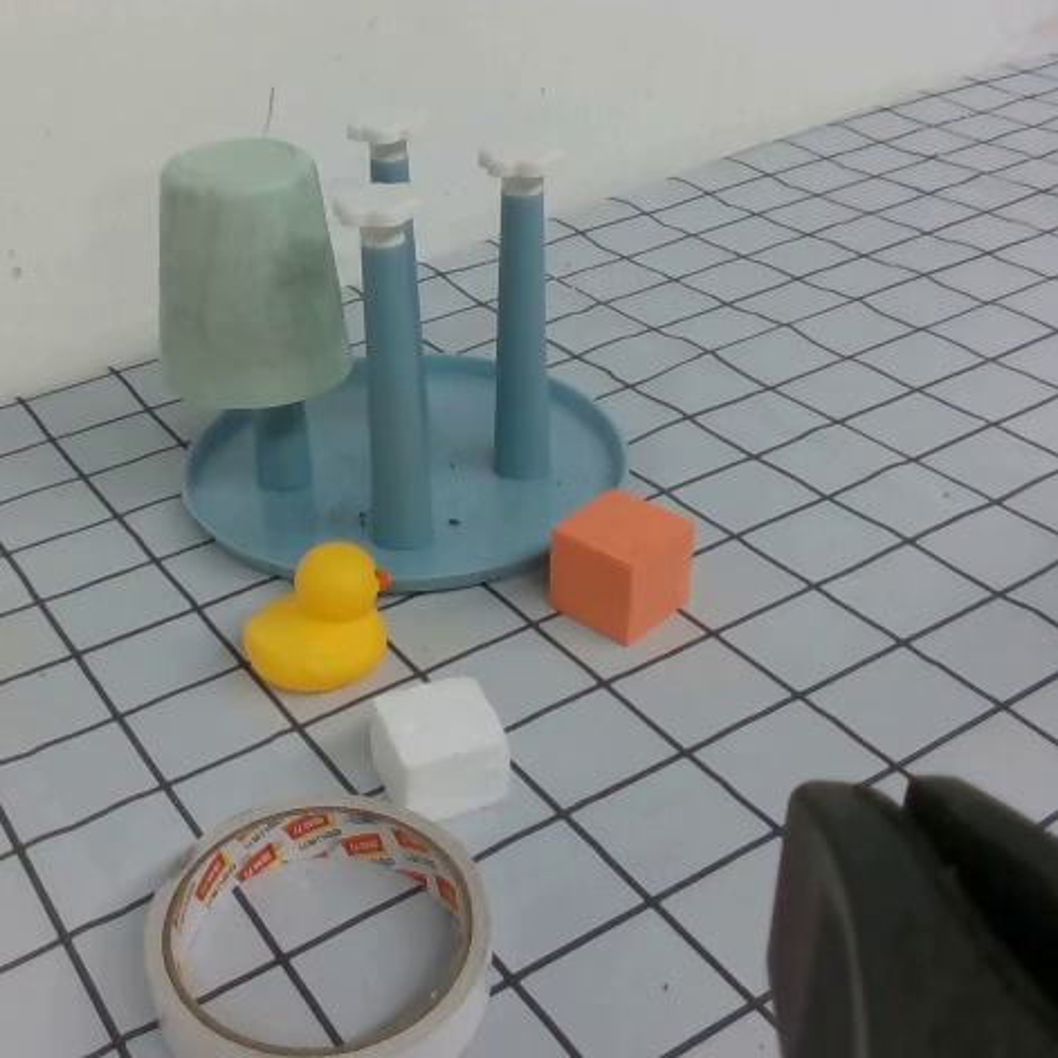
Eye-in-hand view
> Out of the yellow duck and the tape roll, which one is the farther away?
the yellow duck
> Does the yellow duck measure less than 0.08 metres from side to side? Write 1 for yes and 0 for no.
1
